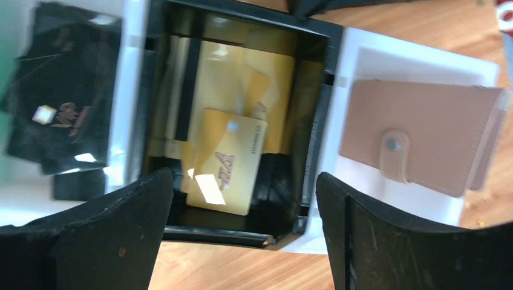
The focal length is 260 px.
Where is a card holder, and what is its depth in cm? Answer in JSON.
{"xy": [423, 128], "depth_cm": 18.9}
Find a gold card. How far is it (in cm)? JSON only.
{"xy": [221, 182], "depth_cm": 22.2}
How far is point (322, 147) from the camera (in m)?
0.17
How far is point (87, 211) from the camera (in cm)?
8.5
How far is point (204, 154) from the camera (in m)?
0.22
